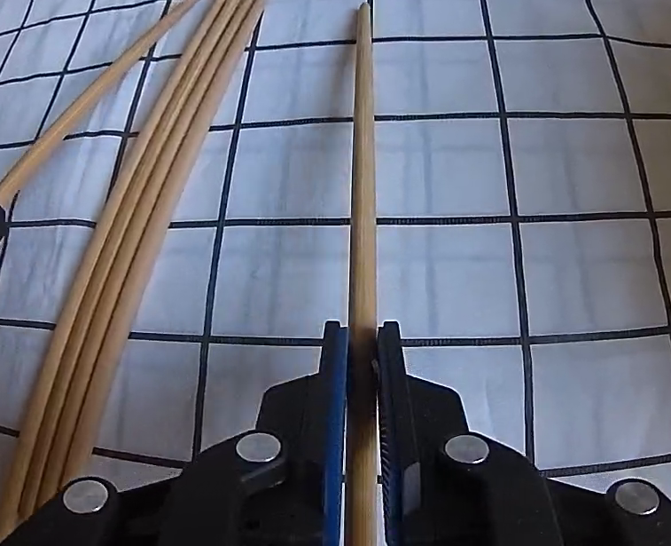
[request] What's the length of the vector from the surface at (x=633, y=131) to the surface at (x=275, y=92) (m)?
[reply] 0.124 meters
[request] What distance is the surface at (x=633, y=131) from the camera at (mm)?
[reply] 157 millimeters
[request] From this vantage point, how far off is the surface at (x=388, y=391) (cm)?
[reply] 9.7 centimeters
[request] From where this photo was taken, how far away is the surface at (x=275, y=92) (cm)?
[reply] 18.2 centimeters
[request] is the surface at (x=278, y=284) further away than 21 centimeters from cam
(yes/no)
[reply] no
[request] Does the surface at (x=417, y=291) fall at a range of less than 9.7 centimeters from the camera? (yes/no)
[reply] no
